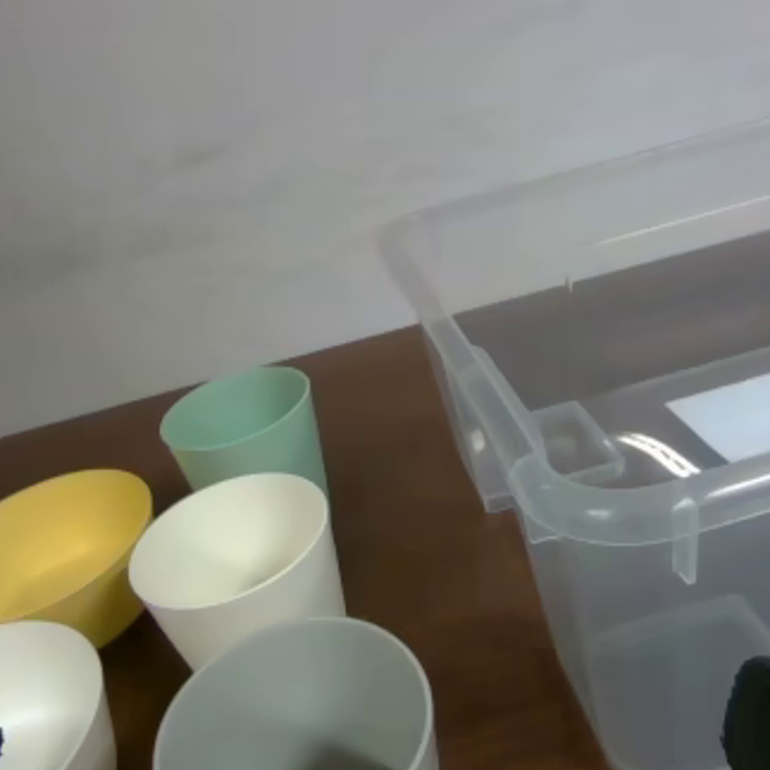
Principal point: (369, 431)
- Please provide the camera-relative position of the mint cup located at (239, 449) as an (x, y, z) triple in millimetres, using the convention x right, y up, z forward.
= [-56, -8, 341]
